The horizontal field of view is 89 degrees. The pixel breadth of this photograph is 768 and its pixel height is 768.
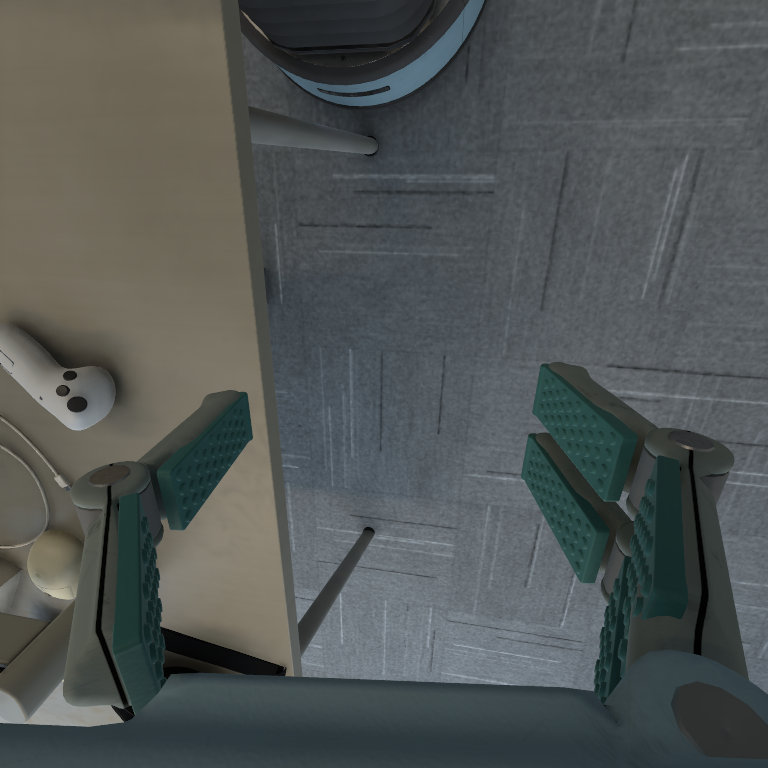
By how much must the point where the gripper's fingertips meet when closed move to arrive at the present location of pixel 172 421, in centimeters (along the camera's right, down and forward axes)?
(-20.6, 2.1, 24.8)

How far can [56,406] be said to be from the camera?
0.33 m

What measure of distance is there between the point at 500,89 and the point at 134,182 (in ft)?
2.80

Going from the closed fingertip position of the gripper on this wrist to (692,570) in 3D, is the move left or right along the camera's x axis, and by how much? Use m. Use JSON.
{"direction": "right", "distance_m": 0.039}

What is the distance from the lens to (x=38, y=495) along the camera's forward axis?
1.470 feet

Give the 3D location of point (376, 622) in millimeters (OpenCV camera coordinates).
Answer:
(-29, 930, 1528)

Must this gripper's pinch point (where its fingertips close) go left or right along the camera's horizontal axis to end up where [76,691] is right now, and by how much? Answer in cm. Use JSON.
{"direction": "left", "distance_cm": 4.6}

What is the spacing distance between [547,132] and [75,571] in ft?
3.71

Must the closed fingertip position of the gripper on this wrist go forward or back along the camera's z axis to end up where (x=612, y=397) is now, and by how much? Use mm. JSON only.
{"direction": "back", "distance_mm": 26}

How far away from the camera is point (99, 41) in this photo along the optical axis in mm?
267

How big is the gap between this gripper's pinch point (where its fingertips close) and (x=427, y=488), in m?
1.18

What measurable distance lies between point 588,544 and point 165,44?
1.213ft

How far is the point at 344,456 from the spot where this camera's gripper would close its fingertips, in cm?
116.2

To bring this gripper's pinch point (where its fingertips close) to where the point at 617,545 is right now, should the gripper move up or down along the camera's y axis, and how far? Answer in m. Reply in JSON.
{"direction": "down", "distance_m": 0.023}

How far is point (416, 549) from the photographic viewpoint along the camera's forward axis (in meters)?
1.36

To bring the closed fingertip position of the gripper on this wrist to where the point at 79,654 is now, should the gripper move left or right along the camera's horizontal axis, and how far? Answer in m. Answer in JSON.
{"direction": "left", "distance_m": 0.045}

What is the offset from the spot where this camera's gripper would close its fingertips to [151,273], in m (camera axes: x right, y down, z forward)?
(-0.194, -0.107, 0.195)

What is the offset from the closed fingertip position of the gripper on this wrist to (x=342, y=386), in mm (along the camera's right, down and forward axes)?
(-126, -8, 1042)

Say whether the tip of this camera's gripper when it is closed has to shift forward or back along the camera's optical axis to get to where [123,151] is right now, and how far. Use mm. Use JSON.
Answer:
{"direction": "forward", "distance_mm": 162}

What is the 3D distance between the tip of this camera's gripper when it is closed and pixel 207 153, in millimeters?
271
